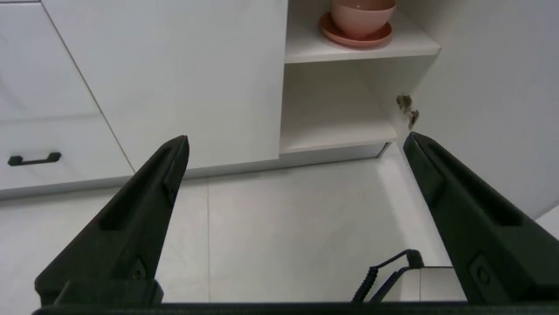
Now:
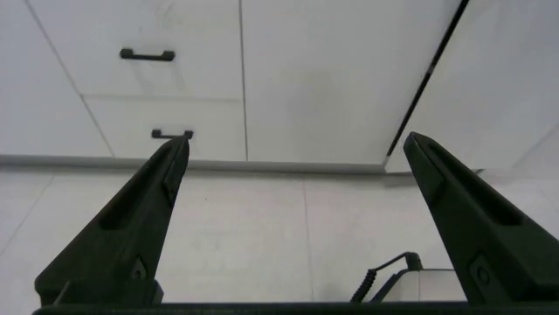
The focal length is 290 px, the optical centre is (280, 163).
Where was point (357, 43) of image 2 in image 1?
[198, 39]
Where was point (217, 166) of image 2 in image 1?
[113, 184]
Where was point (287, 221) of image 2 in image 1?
[187, 232]
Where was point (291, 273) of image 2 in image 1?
[187, 287]
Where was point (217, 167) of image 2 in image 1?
[113, 184]
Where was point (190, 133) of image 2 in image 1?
[57, 155]
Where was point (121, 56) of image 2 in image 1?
out of view
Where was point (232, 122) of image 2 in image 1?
[99, 138]
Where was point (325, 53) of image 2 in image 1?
[167, 54]
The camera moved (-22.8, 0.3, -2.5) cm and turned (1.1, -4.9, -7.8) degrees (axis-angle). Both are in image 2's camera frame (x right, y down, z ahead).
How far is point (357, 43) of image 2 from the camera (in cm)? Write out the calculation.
Match in image 1: (198, 39)
Lens distortion: small
Without the rotation = (198, 39) rotated by (-1.1, 4.9, 7.8) degrees = (241, 40)
Disparity in x = 241 - 357 = -116 px
Pixels from centre = 241 - 280 = -39 px
Depth = (focal length * move right - pixels from centre * move ahead) / disparity = (290 * (-22.8) - (-39) * (-2.5)) / (-116) = (-6612 - 97.5) / (-116) = -6709.5 / (-116) = 57.8 cm
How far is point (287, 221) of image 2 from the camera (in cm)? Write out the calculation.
Match in image 1: (187, 232)
Lens distortion: small
Without the rotation = (187, 232) rotated by (-1.1, 4.9, 7.8) degrees = (205, 225)
Disparity in x = 205 - 287 = -82 px
Pixels from centre = 205 - 280 = -75 px
Depth = (focal length * move right - pixels from centre * move ahead) / disparity = (290 * (-22.8) - (-75) * (-2.5)) / (-82) = (-6612 - 187.5) / (-82) = -6799.5 / (-82) = 82.9 cm
